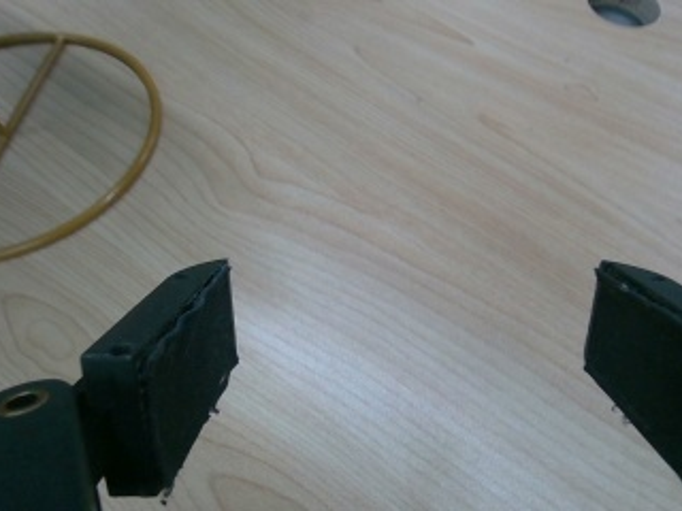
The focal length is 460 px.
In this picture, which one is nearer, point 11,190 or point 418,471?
point 418,471

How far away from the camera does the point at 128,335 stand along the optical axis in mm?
69

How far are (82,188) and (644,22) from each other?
14.33 inches

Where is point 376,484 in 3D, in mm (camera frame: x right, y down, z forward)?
(14, 87, 175)

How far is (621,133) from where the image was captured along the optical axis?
0.254 metres

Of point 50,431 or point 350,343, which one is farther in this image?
point 350,343

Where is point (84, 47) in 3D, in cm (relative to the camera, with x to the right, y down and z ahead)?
(-15.6, -12.7, 29.2)

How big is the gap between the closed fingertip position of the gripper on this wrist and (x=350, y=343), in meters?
0.096

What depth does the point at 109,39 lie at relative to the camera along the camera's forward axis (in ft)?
0.974

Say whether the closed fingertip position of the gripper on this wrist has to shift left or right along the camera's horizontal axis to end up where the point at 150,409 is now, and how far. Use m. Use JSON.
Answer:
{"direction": "left", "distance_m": 0.042}

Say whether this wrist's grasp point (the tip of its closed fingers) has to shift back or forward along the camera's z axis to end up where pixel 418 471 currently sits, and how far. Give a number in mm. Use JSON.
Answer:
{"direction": "forward", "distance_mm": 65}

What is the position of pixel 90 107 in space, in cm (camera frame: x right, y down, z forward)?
(-14.0, -8.3, 26.9)

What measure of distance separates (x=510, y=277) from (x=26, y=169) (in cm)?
25.1

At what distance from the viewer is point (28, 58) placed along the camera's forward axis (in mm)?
288

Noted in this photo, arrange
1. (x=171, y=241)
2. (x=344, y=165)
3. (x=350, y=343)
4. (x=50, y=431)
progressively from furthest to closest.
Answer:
(x=344, y=165)
(x=171, y=241)
(x=350, y=343)
(x=50, y=431)

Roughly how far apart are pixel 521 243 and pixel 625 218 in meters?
0.059

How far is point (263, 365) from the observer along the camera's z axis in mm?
198

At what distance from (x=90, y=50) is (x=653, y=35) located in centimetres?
36.1

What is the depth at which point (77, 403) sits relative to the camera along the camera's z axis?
66mm

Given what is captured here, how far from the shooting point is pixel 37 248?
8.87 inches

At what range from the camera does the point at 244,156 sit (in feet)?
0.819

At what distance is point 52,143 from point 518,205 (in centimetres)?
24.9

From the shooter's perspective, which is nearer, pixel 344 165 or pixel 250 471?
pixel 250 471

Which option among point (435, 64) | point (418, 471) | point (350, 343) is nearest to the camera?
point (418, 471)

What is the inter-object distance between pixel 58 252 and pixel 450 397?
0.627 feet

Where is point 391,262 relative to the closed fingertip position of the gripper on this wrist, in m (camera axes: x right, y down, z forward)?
(0.008, -0.003, 0.107)

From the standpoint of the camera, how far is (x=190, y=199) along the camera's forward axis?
0.238 m
